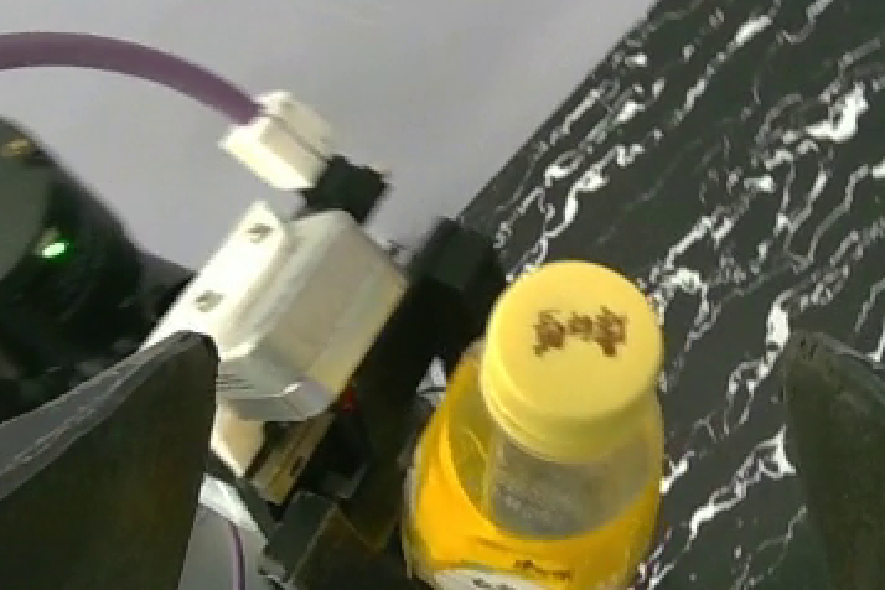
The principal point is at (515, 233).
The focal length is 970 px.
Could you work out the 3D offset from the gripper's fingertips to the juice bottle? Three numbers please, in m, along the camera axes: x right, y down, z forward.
(0.006, 0.019, 0.025)
